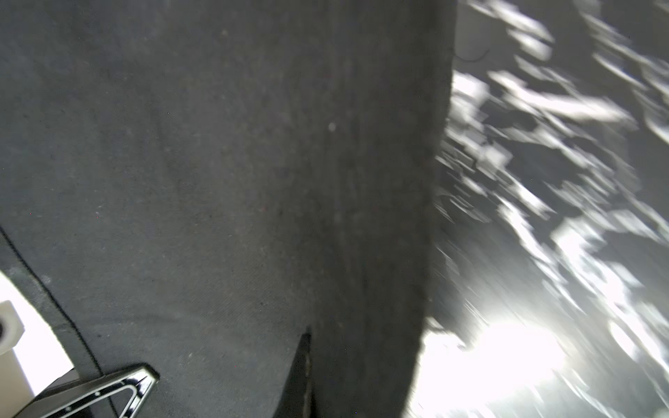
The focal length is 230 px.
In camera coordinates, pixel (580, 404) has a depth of 17.1 centimetres.
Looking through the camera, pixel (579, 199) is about 16.8 centimetres away.
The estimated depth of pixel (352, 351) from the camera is 20.2 centimetres.
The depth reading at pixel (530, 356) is 18.5 centimetres.
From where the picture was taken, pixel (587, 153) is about 16.5 centimetres away.
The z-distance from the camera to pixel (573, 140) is 16.9 centimetres.
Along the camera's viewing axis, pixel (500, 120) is 19.1 centimetres out.
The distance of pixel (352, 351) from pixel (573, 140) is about 22.6 centimetres.
